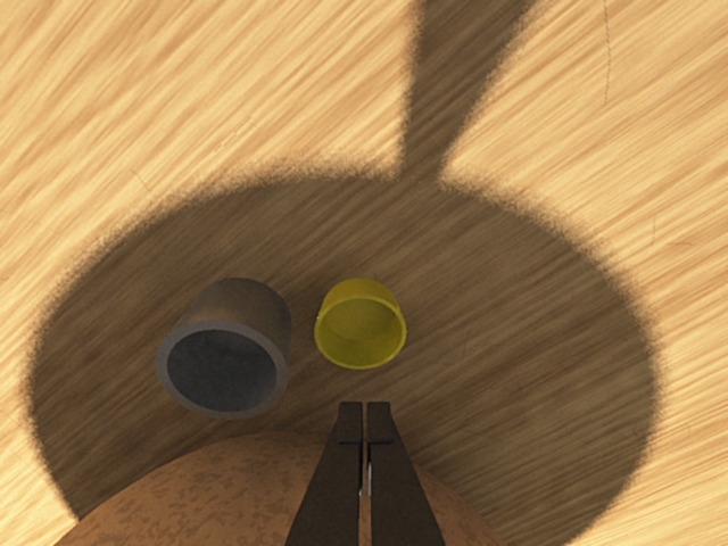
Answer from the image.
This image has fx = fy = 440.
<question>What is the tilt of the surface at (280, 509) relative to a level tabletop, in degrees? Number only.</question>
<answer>73</answer>
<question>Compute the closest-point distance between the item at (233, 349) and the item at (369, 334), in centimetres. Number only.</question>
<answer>1.0</answer>
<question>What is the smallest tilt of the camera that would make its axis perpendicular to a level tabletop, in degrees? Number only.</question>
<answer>29</answer>
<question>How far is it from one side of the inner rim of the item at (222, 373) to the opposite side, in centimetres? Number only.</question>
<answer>3.7</answer>
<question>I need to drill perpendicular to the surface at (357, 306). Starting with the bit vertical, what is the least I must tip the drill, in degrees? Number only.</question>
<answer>0</answer>
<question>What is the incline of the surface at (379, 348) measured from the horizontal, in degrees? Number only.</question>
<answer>82</answer>
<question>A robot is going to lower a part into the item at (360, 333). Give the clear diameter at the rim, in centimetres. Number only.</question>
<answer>3.2</answer>
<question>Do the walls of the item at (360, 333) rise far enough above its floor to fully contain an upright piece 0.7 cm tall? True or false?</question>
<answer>true</answer>
